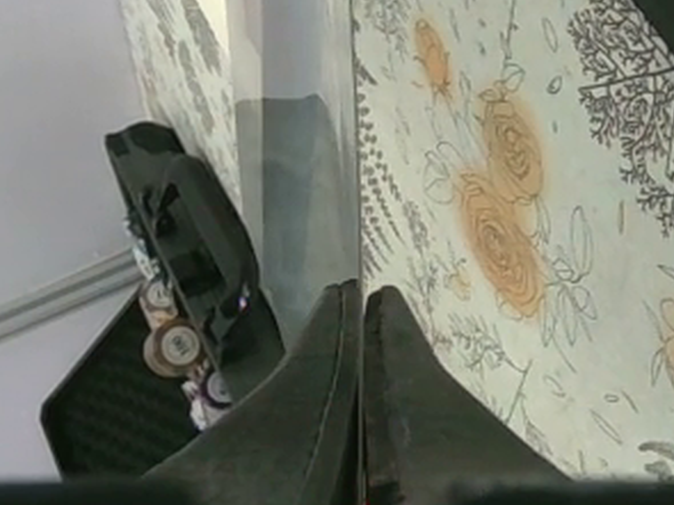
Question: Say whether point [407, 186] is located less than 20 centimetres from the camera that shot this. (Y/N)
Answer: N

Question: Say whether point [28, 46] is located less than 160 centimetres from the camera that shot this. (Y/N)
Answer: Y

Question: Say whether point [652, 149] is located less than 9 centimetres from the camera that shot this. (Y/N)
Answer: N

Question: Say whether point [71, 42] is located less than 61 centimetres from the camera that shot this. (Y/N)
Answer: N

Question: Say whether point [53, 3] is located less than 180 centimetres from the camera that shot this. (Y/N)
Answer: Y

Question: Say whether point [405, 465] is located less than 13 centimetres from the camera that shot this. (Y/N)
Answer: Y

